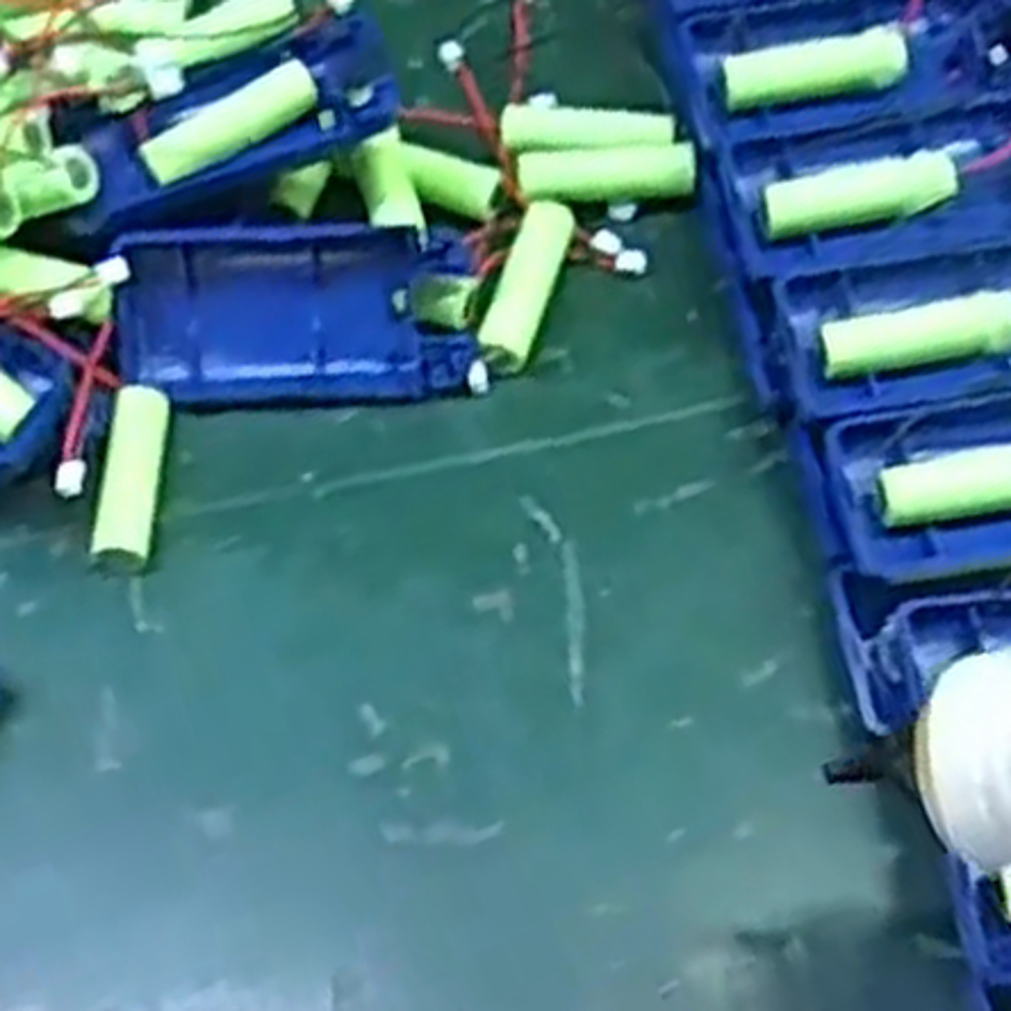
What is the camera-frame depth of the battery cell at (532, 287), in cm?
45.9
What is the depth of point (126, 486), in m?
0.430
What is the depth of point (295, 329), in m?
0.433
